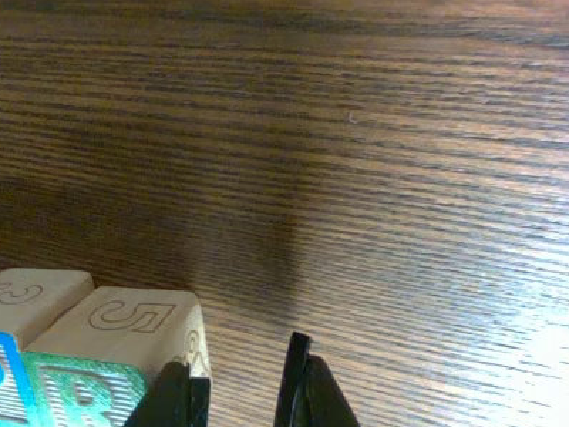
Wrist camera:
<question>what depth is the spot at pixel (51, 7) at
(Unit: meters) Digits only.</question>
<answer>0.096</answer>
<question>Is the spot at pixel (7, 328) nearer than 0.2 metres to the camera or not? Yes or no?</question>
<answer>Yes</answer>
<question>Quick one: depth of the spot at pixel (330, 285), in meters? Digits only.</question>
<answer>0.106</answer>
